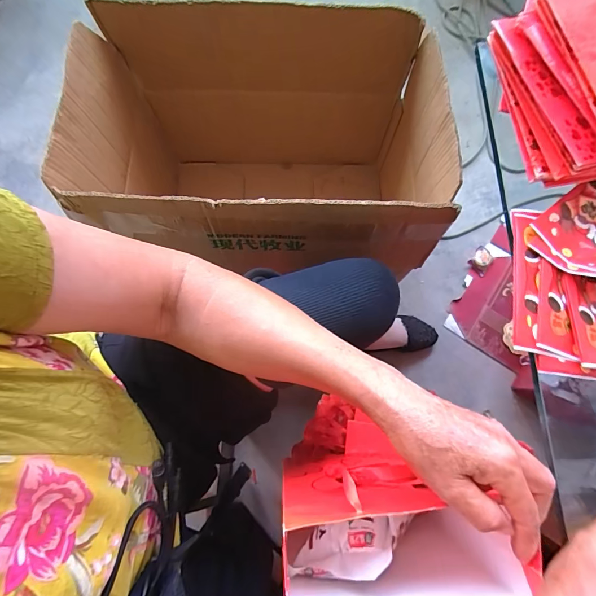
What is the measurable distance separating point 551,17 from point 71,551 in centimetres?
61.1

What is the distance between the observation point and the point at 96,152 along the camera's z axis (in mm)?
541

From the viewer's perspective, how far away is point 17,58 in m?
1.031

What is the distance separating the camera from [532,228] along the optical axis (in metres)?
0.342

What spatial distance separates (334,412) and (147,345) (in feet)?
1.025

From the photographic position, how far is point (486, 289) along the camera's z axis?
81.2 centimetres

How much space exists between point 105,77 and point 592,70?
0.665 metres

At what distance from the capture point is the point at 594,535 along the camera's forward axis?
18.8 cm

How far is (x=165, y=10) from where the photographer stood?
20.94 inches

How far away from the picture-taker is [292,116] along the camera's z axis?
2.515 ft

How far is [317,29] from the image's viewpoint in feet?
1.792

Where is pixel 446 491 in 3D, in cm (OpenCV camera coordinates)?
(10.4, 13.5, 23.6)

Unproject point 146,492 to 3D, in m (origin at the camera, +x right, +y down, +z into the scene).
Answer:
(-0.141, 0.182, 0.327)

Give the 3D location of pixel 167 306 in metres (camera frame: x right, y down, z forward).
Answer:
(-0.116, 0.007, 0.306)

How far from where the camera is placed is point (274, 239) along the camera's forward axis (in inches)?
20.14

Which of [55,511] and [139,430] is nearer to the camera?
[55,511]

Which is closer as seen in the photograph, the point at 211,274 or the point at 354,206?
the point at 211,274

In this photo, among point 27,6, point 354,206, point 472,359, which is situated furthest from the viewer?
point 27,6

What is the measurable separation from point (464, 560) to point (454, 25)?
140.9 cm

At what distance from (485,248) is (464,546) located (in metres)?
0.677

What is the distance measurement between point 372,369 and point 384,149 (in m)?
0.715

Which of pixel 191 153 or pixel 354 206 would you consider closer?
pixel 354 206

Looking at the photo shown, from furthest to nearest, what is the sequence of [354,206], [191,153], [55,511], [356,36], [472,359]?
[191,153], [472,359], [356,36], [354,206], [55,511]
